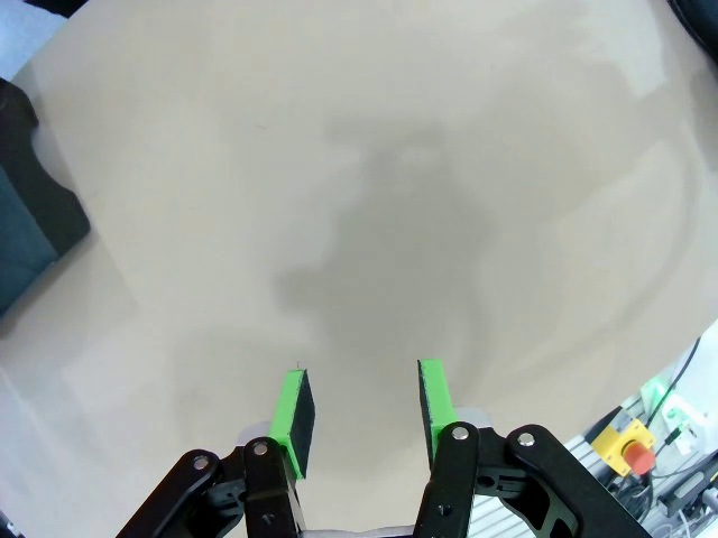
At what distance from the camera does point (490, 25) appear? approx. 10.6 inches
depth from camera for point (491, 386) approx. 12.9 inches
Estimate depth: point (388, 152). approx. 11.3 inches
What's the camera's distance to point (576, 233)? approx. 11.9 inches
